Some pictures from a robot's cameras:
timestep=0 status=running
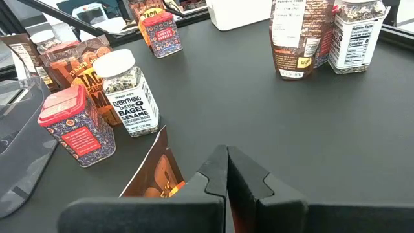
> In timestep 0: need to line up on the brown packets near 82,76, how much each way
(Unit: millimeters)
Left by 173 mm, up by 10 mm
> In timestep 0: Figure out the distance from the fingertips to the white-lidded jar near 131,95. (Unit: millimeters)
Approx. 174 mm
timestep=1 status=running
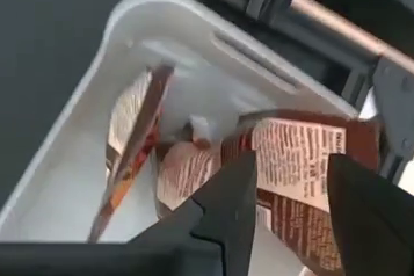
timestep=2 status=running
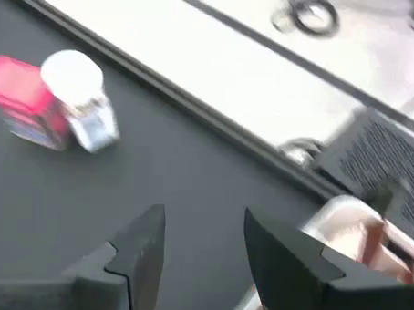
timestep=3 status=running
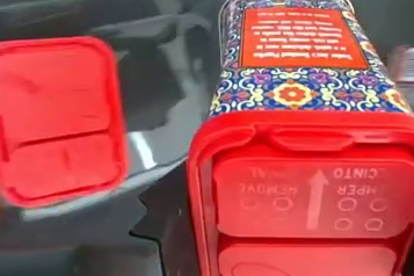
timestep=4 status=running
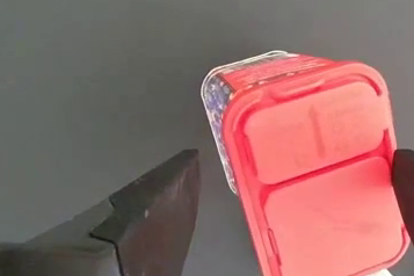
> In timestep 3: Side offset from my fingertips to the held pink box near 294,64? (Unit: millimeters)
Left by 3 mm
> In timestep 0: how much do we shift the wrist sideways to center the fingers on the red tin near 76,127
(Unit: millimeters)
Left by 154 mm
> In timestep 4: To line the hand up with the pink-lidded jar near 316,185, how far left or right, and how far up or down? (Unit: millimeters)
Right by 5 mm, down by 2 mm
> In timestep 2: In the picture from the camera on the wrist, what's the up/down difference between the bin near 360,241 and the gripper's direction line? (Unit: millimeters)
Down by 72 mm
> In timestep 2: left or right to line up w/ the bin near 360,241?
Right
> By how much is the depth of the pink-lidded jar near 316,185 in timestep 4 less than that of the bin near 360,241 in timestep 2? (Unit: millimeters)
110 mm
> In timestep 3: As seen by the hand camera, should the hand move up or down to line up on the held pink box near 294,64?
Up
